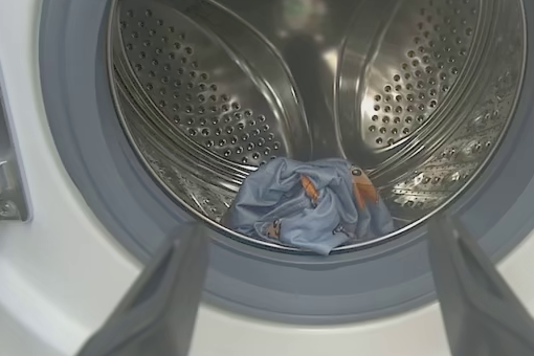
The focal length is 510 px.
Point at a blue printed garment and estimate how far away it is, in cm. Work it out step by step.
Location: (296, 207)
Opposite edges: (241, 185), (392, 221)
Size in the image = sqrt((392 - 241)^2 + (221 - 185)^2) = 155 px
Real size: about 14.1 cm
Depth = focal length * real size / size in the image = 510 * 14.1 / 155 = 46.4 cm
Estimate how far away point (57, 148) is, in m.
0.295
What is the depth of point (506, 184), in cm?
37.5
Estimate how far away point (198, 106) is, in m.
0.676
